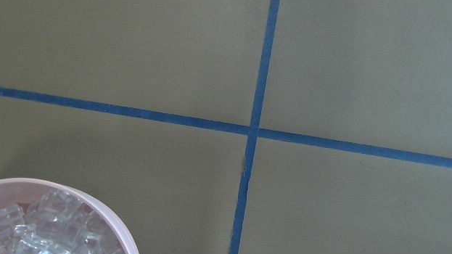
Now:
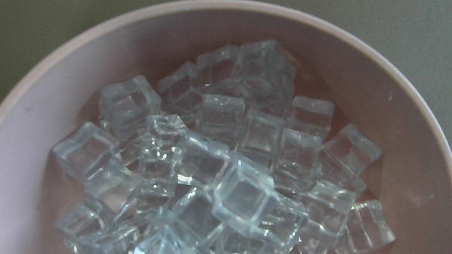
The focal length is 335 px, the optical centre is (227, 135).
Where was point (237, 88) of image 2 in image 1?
[55, 210]
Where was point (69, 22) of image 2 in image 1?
out of view
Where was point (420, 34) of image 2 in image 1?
[197, 167]
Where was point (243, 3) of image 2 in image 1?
[24, 179]
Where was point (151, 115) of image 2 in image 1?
[17, 225]
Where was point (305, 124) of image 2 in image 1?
[94, 228]
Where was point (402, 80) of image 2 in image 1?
[96, 209]
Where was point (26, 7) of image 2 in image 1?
out of view
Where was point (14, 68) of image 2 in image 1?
out of view
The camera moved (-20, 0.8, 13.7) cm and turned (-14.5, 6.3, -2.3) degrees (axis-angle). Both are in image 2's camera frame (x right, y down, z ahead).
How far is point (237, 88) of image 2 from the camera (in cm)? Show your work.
In image 1: (55, 210)
Lens distortion: small
Without the rotation = (55, 210) rotated by (14.5, -6.3, 2.3) degrees = (9, 118)
Shift in x = 9 - 237 = -228 px
Pixels from centre = 9 - 227 = -218 px
Depth = (focal length * move right - pixels from centre * move ahead) / shift = (335 * (-20) - (-218) * 13.7) / (-228) = (-6700 - (-2986.6)) / (-228) = -3713.4 / (-228) = 16.3 cm
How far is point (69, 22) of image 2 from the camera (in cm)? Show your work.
In image 1: out of view, so can't triangulate
Depth: about 20.7 cm
